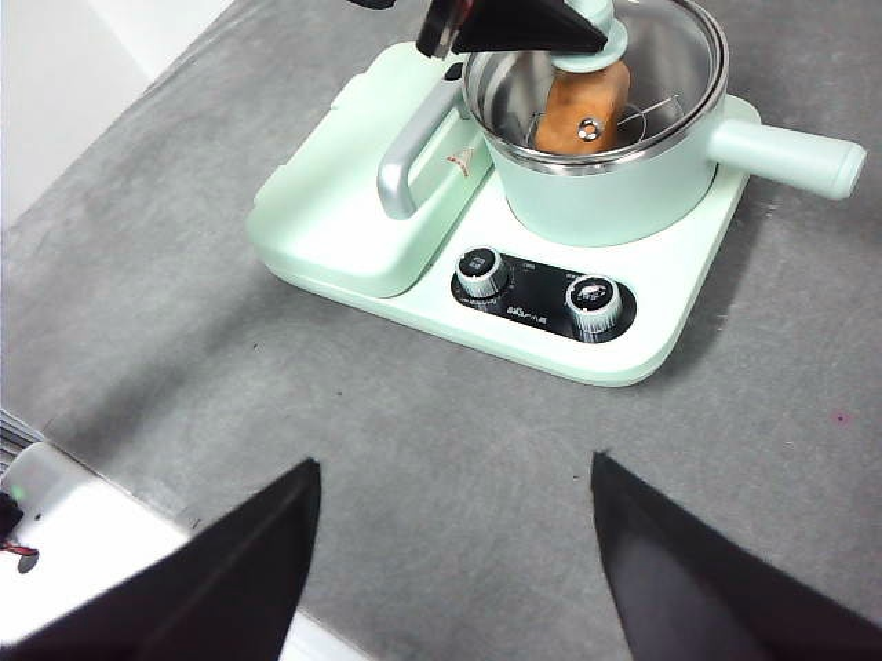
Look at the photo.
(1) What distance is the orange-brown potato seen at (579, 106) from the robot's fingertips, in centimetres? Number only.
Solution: 33.4
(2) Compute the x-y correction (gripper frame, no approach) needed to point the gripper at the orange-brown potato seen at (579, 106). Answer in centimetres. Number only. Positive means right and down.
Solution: [8.1, -6.0]
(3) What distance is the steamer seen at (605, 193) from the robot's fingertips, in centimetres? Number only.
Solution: 30.1
